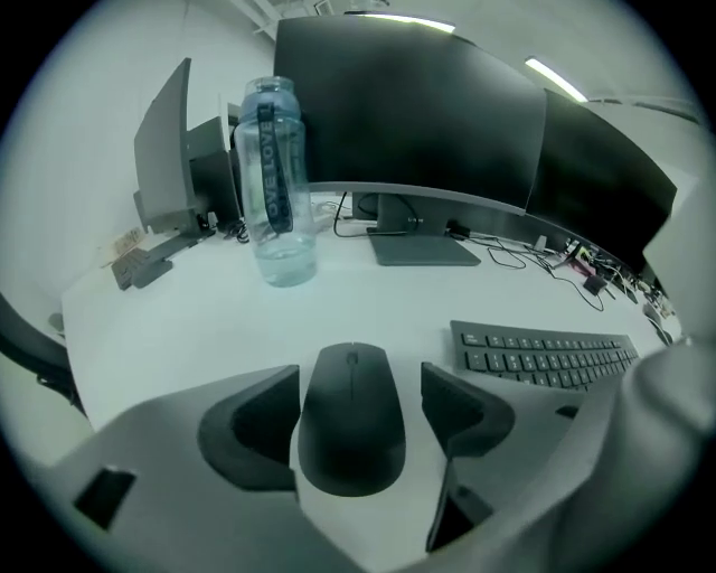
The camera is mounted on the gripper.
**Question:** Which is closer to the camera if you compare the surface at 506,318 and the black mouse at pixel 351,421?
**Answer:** the black mouse at pixel 351,421

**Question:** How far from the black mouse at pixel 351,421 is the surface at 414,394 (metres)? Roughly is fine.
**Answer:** 0.07 metres

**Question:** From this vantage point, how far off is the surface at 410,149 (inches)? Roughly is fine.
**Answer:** 9 inches

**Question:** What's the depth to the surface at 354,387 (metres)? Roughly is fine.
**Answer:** 0.09 metres

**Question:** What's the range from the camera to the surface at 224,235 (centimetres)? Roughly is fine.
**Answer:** 40 centimetres

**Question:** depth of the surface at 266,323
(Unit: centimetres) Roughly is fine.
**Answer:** 17 centimetres

